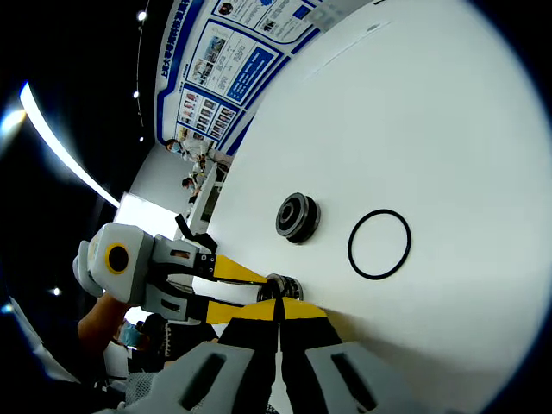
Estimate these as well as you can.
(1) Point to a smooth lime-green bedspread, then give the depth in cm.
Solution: Not visible
